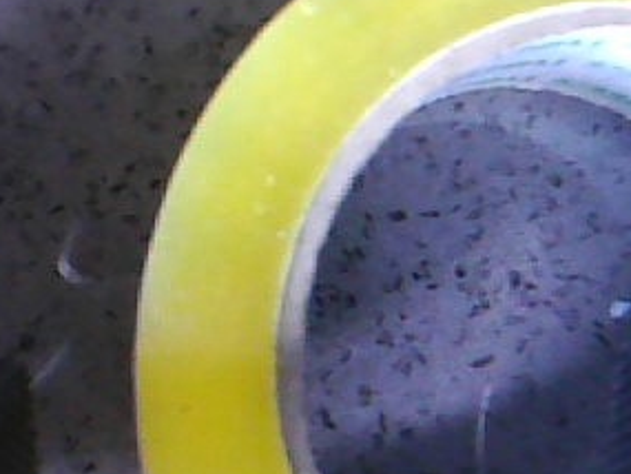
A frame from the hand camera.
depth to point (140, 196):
16 centimetres.
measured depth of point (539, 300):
17 centimetres.
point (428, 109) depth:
17 centimetres.
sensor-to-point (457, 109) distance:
17 centimetres.
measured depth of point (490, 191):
17 centimetres.
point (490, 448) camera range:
17 centimetres.
